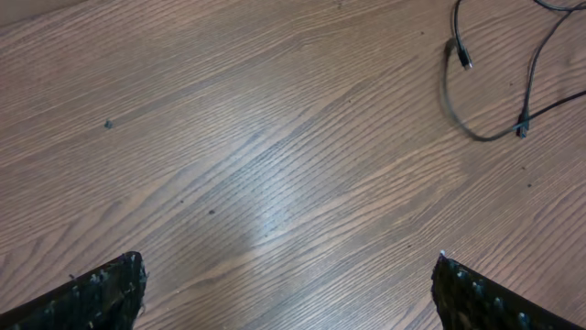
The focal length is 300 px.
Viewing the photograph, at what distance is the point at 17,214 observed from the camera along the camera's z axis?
320 millimetres

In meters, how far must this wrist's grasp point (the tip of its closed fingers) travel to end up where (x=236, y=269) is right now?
0.271

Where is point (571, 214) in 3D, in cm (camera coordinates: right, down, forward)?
(40.4, 7.2, 42.9)

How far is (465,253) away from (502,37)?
353mm

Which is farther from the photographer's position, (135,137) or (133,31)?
(133,31)

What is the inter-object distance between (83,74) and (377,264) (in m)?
0.432

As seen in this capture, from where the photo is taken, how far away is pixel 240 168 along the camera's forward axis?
36.8 cm

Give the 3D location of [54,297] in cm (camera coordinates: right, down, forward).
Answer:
(-5.2, 2.9, 6.4)

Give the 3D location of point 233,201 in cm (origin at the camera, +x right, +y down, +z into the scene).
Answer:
(-7.2, 4.3, 35.9)

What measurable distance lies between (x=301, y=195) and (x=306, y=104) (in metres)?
0.122

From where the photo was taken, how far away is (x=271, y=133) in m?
0.383

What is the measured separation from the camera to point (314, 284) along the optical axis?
0.354 metres

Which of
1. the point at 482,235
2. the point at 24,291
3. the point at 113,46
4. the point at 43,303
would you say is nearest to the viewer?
the point at 43,303

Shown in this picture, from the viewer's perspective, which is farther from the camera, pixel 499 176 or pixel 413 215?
pixel 499 176

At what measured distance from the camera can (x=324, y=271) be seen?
0.358 metres

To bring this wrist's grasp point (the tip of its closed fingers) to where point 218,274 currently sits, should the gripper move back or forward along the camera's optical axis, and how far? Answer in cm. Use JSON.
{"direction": "forward", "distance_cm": 24.4}

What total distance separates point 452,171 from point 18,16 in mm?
589

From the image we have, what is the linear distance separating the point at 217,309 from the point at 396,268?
22.2cm

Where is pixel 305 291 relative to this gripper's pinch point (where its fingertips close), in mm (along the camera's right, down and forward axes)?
(14, 115, 255)

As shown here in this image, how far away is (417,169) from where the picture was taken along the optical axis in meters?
0.405

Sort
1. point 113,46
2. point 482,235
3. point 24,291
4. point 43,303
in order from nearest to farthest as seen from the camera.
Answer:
1. point 43,303
2. point 24,291
3. point 113,46
4. point 482,235

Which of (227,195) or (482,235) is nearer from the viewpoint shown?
(227,195)

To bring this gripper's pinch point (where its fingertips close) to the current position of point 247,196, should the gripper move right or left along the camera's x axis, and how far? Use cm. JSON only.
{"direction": "left", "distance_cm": 5.5}

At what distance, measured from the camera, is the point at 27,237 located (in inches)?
12.49

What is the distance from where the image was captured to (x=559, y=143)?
1.482ft

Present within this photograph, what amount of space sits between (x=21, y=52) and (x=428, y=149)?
1.745 ft

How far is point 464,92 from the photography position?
17.46 inches
